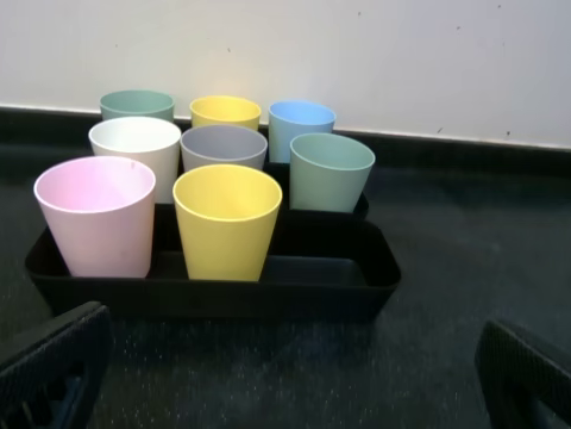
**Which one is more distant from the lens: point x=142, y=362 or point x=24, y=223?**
point x=24, y=223

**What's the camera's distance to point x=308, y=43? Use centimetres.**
45.5 centimetres

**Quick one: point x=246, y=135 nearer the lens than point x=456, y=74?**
yes

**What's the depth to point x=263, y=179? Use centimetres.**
29.0 centimetres

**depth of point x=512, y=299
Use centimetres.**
34.4 centimetres

